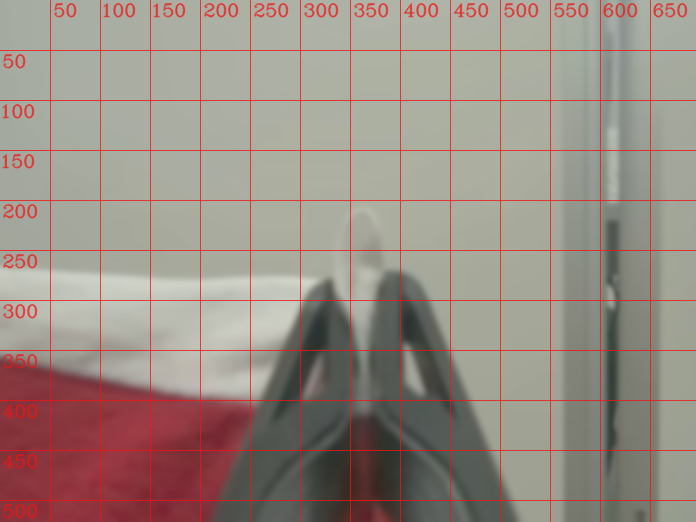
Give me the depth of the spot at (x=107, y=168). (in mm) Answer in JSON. {"value_mm": 826}
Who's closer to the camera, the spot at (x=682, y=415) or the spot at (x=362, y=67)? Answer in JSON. {"value": "spot at (x=682, y=415)"}
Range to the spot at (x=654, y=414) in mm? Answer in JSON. {"value_mm": 623}
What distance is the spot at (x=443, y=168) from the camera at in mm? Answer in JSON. {"value_mm": 685}
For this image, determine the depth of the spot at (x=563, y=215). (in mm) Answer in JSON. {"value_mm": 645}
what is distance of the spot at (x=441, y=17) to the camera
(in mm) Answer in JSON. {"value_mm": 686}
